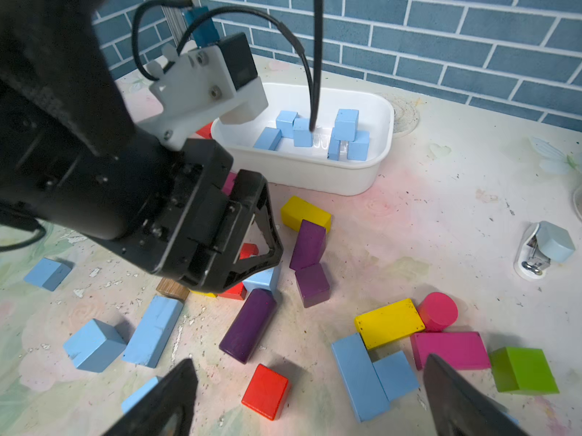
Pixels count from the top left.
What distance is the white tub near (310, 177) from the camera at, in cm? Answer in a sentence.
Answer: The depth is 33.4 cm.
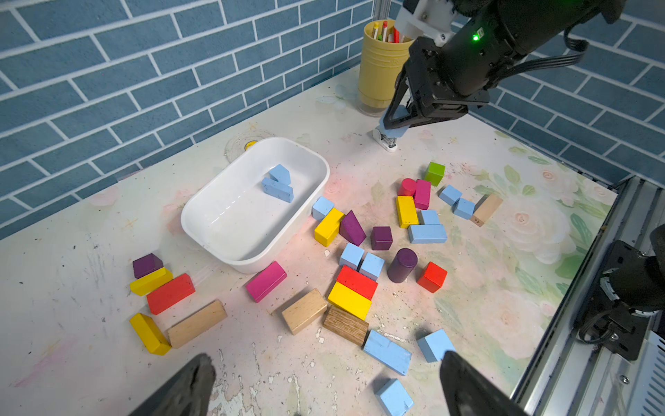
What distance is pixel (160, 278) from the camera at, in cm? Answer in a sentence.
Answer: The depth is 35.7 cm.
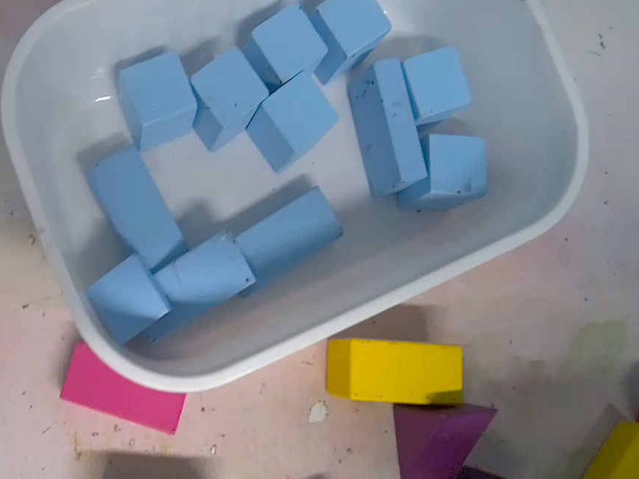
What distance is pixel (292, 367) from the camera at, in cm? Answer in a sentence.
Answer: The depth is 27.3 cm.
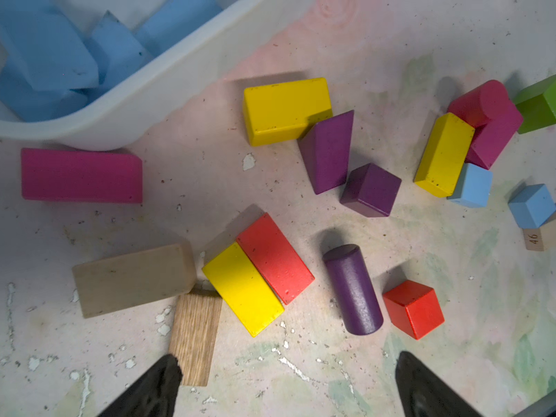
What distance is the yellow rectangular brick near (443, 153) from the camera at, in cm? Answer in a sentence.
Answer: The depth is 19.4 cm.
